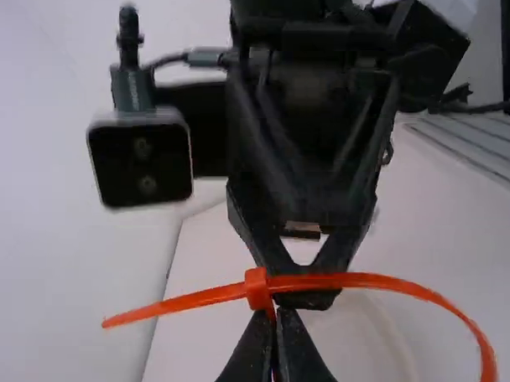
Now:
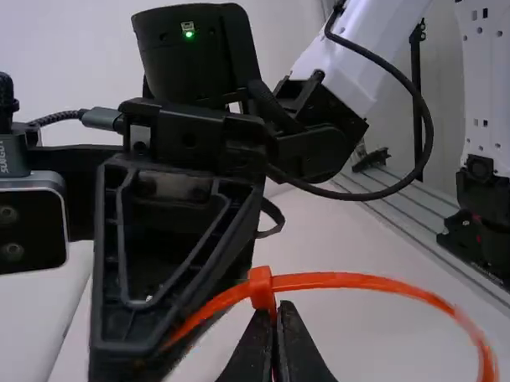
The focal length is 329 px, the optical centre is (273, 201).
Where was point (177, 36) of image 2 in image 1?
out of view
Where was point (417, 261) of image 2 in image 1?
[504, 200]
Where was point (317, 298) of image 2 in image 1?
[393, 240]
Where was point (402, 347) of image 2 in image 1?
[485, 283]
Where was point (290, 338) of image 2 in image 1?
on the gripper
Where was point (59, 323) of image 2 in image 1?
[162, 268]
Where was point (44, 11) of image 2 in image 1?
out of view
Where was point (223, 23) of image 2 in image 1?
moved
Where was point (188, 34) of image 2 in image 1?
out of view
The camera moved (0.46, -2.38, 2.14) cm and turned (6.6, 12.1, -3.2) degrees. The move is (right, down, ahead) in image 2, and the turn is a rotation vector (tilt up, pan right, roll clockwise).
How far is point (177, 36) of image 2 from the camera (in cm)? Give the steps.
In image 1: out of view, so can't triangulate
Depth by eye ≈ 18.9 cm
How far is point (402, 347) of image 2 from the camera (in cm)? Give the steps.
In image 1: (485, 283)
Lens distortion: small
Corrected for the turn = (485, 283) rotated by (-6.6, -12.1, 3.2) degrees = (397, 323)
Disparity in y = 323 - 347 = -24 px
Pixels from centre = 323 - 201 = 122 px
Depth = (focal length * move down - pixels from centre * move ahead) / disparity = (329 * (-2.38) - 122 * 2.14) / (-24) = (-783.02 - 261.08) / (-24) = -1044.1 / (-24) = 43.5 cm
